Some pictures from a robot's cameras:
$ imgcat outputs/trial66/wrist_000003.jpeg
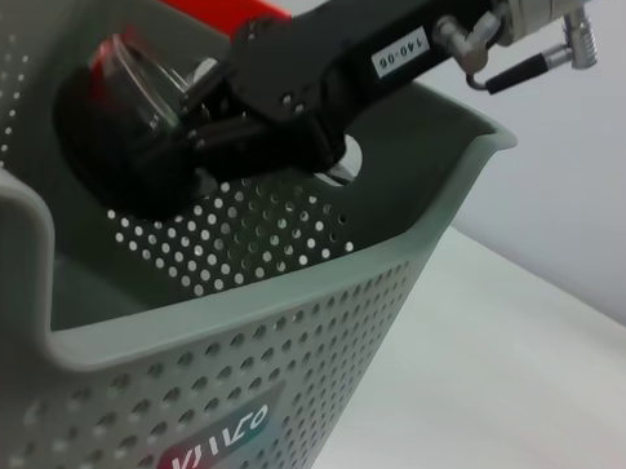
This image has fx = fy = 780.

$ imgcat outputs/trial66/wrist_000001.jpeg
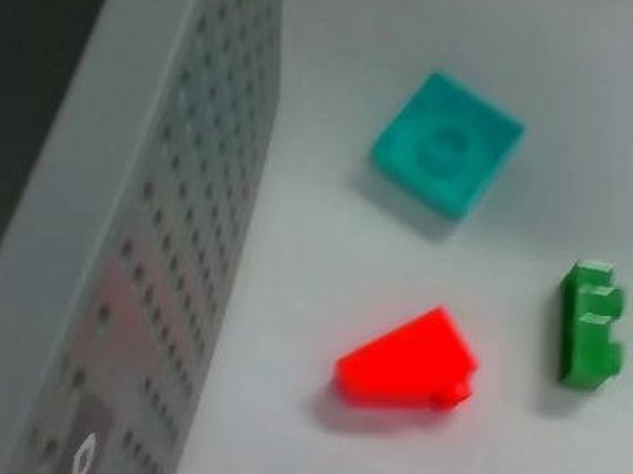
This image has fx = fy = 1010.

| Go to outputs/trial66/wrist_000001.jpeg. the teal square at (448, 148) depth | 28.3cm. |
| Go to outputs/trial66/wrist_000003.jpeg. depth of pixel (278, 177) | 41.3cm. |
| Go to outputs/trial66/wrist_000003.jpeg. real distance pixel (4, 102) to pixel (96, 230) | 8.9cm. |
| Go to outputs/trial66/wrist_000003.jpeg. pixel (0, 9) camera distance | 38.7cm. |
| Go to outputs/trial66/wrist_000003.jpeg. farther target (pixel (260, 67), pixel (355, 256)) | Pixel (260, 67). |
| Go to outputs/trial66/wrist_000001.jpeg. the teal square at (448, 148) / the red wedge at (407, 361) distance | 6.5cm. |
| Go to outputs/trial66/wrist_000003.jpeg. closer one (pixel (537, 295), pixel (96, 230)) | Pixel (96, 230). |
